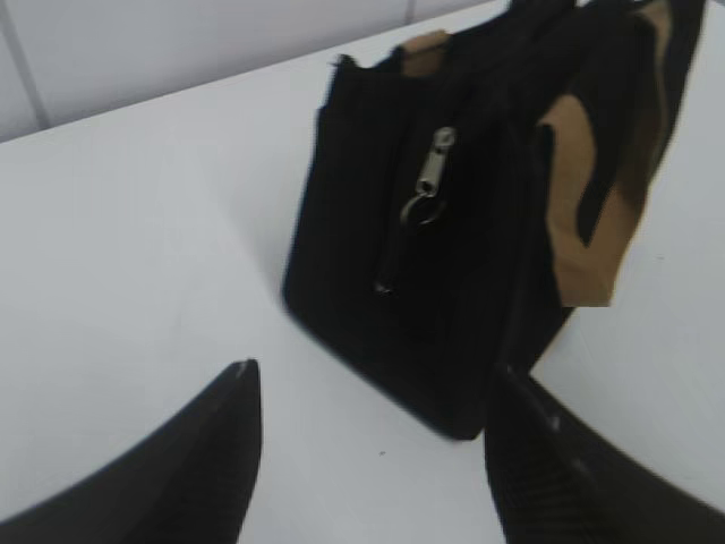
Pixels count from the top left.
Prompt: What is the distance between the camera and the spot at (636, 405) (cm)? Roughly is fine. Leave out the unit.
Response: 31

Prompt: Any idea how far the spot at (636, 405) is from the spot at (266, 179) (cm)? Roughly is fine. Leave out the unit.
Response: 27

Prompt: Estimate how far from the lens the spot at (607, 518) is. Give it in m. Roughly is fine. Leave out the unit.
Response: 0.07

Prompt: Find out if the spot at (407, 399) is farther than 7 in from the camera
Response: yes

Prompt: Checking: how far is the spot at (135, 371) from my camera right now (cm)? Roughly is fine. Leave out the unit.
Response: 30

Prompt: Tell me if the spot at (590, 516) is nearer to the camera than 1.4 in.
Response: no

